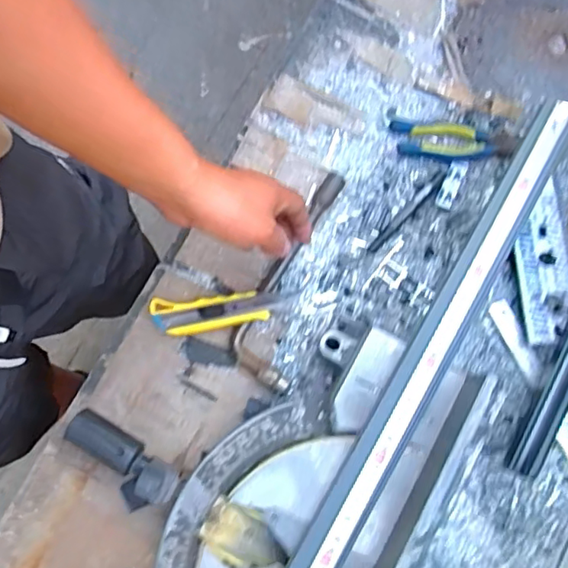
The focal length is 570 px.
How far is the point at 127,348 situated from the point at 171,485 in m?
0.169

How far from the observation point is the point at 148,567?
0.597 metres

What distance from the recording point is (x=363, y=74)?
70.9cm

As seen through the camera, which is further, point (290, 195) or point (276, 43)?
point (276, 43)

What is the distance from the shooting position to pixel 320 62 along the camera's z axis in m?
0.704

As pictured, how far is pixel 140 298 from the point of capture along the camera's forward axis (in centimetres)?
65.4

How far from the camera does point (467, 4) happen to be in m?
0.725

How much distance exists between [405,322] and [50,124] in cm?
41.8

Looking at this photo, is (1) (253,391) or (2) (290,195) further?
(1) (253,391)

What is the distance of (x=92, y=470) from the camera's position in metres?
0.612

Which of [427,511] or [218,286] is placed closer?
[427,511]

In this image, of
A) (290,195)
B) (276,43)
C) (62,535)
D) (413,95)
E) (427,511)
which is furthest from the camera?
(276,43)

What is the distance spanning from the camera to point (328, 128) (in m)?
0.691

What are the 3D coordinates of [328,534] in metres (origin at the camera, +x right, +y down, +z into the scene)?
(0.040, 0.223, 0.503)

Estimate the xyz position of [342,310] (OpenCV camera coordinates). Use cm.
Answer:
(6.7, 3.0, 65.0)

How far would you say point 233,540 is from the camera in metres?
0.546

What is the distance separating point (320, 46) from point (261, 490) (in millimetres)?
524

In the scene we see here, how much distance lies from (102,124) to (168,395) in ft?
1.087

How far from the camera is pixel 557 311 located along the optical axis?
62.1cm

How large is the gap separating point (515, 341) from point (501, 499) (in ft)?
0.565

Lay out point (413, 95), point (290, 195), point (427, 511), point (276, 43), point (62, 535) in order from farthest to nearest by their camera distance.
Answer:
point (276, 43) → point (413, 95) → point (62, 535) → point (290, 195) → point (427, 511)

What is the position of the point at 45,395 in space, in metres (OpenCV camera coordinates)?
(-0.371, 0.174, 0.879)

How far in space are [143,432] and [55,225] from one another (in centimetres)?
24.7
